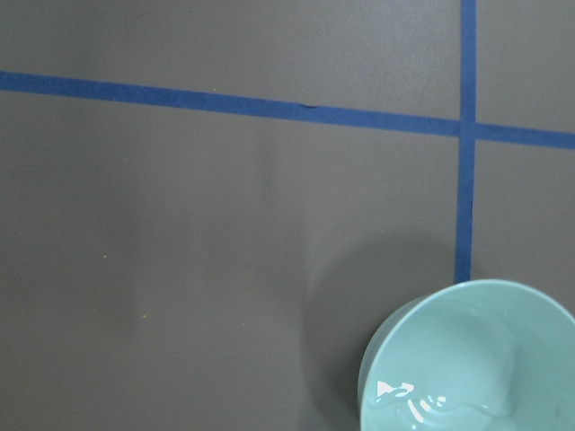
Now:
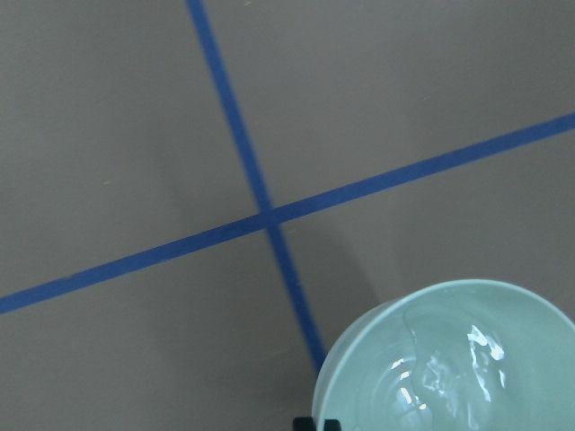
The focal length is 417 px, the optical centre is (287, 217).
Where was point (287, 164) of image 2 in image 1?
out of view
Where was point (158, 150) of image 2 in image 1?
out of view
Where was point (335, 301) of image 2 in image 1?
out of view
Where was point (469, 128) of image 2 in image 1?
[15, 55]
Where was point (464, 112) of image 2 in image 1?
[17, 36]
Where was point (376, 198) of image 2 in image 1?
out of view
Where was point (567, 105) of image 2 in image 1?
[138, 76]
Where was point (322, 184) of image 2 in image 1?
out of view
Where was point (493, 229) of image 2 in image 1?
out of view
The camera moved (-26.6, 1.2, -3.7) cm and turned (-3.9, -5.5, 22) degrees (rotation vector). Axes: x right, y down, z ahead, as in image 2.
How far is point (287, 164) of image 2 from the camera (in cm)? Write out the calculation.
Match in image 1: out of view, so can't triangulate
Depth ≈ 26.9 cm
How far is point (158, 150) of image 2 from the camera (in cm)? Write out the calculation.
Match in image 1: out of view, so can't triangulate
Depth ≈ 26.9 cm
